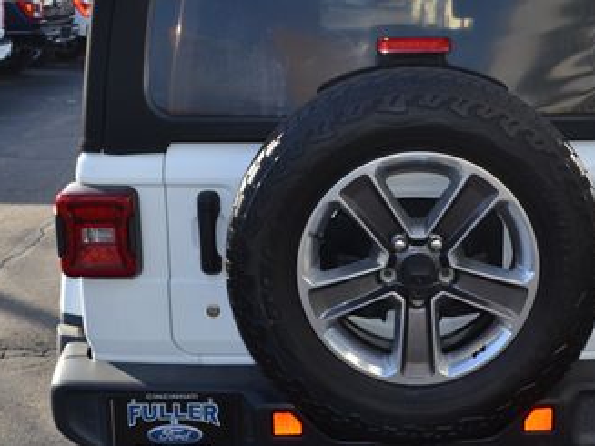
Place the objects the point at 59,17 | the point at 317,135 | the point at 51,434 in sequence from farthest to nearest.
1. the point at 59,17
2. the point at 51,434
3. the point at 317,135

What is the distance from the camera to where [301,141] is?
216 cm

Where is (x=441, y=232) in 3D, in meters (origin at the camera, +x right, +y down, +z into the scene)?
(0.35, 0.02, 2.24)

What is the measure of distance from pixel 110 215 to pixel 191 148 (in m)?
0.28

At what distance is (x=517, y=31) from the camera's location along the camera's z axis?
2512mm

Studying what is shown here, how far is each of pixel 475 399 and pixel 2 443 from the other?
2.34 meters

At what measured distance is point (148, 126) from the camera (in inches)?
100

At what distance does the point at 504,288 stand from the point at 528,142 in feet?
1.21

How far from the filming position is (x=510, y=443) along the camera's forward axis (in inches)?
95.6

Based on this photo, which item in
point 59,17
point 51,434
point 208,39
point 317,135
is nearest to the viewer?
point 317,135

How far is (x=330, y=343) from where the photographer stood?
7.47 feet

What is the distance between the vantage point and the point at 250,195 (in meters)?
2.21

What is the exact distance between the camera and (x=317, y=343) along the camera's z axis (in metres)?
2.26

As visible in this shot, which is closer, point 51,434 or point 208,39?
point 208,39

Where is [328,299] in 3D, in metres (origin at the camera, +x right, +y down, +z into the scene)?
(0.08, 0.19, 2.29)

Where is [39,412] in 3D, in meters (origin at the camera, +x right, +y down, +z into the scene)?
(-1.09, 0.81, 4.15)

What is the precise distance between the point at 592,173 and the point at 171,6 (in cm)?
121

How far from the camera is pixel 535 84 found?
253cm

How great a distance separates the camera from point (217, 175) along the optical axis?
8.19 feet

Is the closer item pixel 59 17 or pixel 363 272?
pixel 363 272

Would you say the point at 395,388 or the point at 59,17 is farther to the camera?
the point at 59,17

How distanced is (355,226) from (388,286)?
262 millimetres

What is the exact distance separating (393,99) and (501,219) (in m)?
0.42
